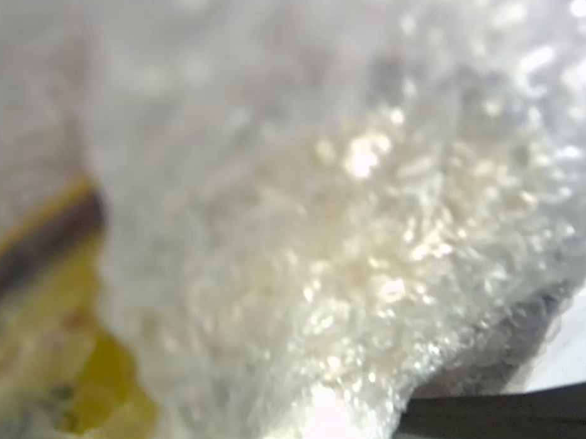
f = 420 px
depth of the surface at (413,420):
4.8in
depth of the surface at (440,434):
4.6in
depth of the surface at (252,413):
3.8in
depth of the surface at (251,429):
3.9in
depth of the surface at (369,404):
4.5in
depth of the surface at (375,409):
4.6in
